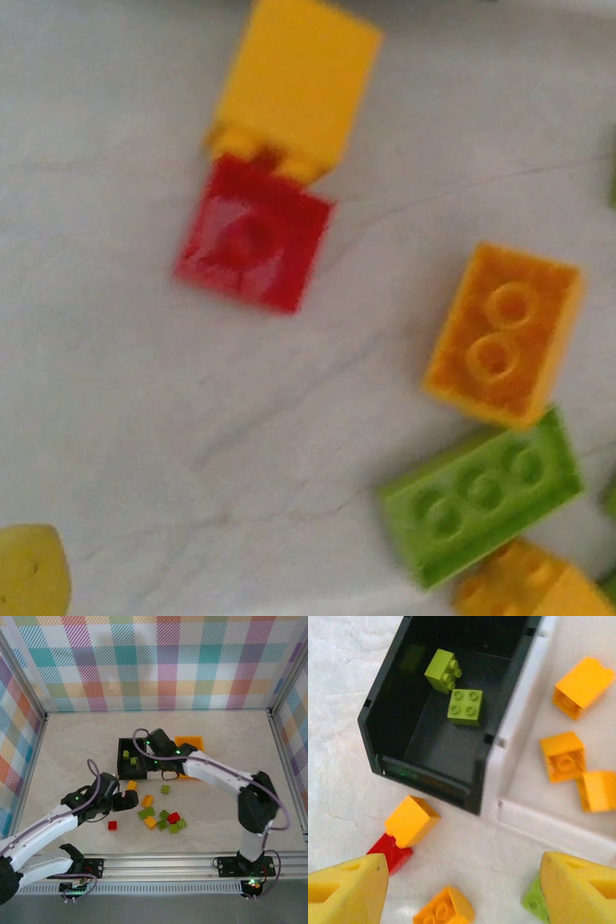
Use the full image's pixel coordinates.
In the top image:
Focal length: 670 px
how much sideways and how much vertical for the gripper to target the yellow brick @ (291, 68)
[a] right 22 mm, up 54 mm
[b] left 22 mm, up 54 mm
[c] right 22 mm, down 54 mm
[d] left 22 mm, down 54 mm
b
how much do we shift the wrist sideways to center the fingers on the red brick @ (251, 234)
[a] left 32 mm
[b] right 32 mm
a
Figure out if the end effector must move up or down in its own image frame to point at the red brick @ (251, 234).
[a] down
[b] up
b
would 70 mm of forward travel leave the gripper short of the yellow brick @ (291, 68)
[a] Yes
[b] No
a
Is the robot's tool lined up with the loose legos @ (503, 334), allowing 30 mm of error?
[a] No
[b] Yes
a
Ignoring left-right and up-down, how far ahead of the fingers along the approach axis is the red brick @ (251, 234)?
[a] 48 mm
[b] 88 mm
b
